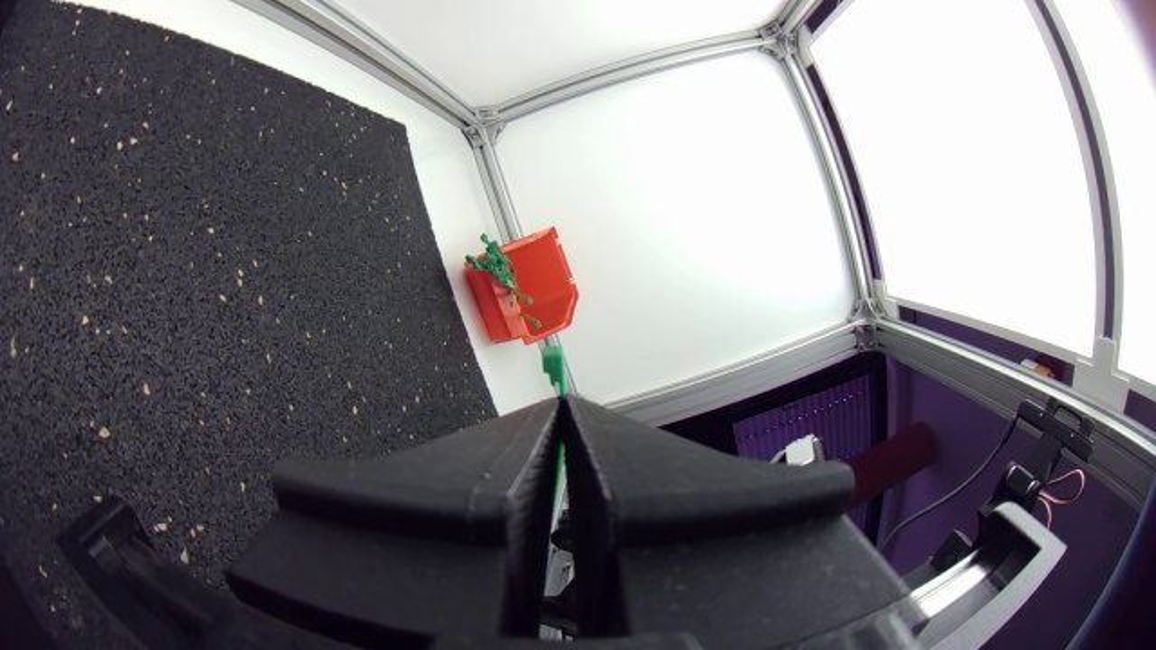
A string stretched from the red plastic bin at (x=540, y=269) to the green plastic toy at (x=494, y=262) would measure 26 centimetres.
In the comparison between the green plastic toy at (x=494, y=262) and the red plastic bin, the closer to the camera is the green plastic toy.
